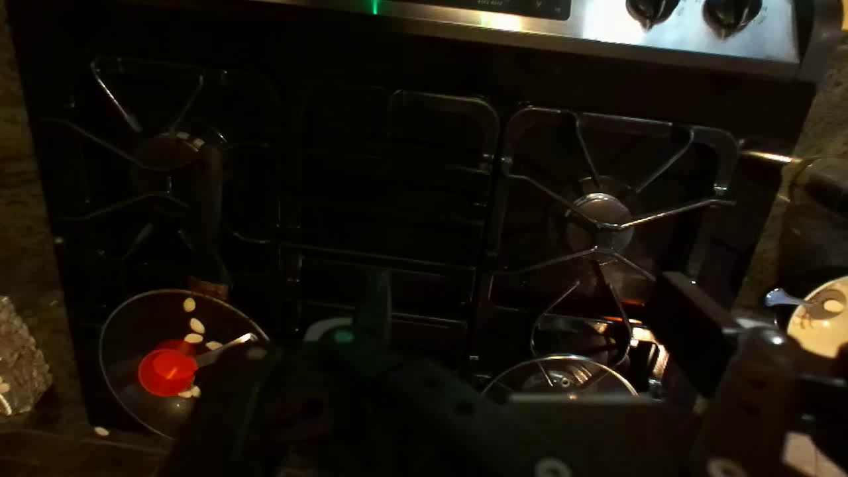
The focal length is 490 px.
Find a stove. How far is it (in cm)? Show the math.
Pixel: (484, 148)
Opposite edges: (48, 213), (768, 213)
Size in the image = 768 − 48 = 720 px
Physical size ≈ 76.8 cm
Distance = focal length × physical size / size in the image = 490 × 76.8 / 720 = 52.3 cm
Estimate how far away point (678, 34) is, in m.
0.433
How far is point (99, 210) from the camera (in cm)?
53.4
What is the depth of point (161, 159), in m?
0.514
